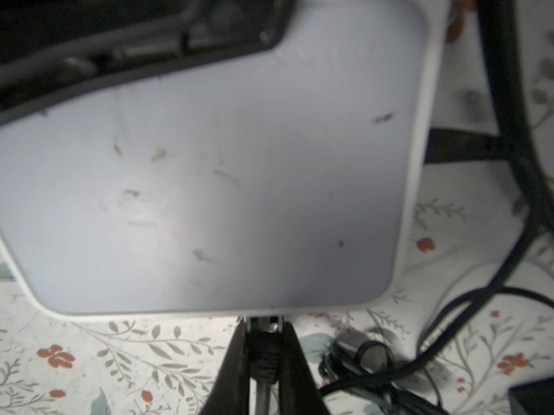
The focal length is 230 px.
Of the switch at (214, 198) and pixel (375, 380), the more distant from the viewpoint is pixel (375, 380).
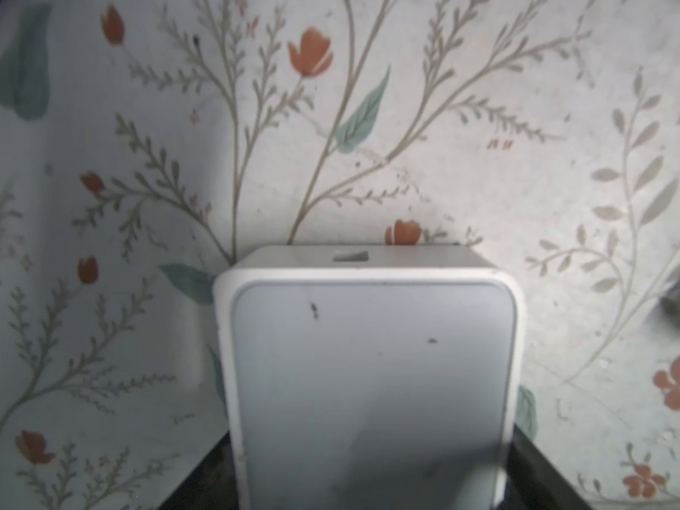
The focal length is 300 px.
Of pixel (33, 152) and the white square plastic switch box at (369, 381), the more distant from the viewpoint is pixel (33, 152).
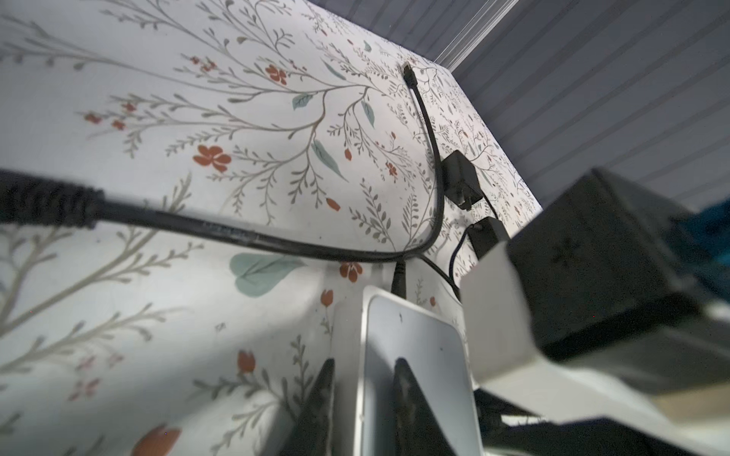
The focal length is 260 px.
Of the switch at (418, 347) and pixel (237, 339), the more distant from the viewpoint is the switch at (418, 347).
